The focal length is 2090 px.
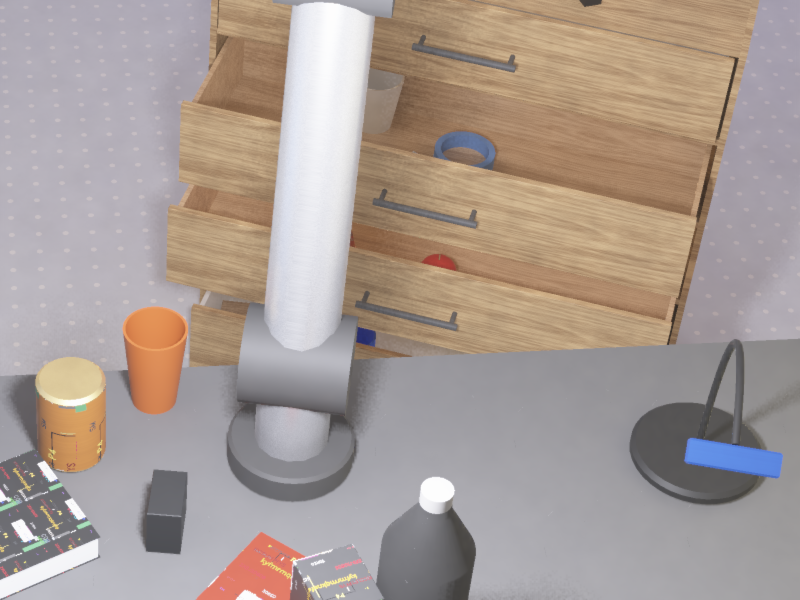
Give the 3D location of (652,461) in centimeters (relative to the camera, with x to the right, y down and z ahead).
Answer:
(28.3, 18.1, 234.3)

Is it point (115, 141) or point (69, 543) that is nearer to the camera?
point (69, 543)

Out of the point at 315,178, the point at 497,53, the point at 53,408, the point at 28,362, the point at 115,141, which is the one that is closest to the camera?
the point at 315,178

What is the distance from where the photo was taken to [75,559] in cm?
216.9

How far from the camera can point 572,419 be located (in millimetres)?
2407

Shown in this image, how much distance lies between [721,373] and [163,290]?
1.68 meters

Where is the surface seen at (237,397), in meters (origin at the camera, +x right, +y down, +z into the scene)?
(-0.171, 0.103, 2.200)

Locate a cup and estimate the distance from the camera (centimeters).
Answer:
(154, 357), 227.9 centimeters

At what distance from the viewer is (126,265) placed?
3.79m

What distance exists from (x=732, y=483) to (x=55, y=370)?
0.76 metres

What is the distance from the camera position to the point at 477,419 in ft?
7.85

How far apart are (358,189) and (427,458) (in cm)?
85.6

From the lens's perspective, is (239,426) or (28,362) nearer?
(239,426)

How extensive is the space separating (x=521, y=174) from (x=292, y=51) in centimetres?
128.8

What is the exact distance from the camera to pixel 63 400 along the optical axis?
220.1 cm

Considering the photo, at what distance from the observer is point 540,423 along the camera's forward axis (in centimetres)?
239.7

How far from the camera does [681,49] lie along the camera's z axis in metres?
3.04

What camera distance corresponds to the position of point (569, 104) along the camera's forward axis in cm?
314.5
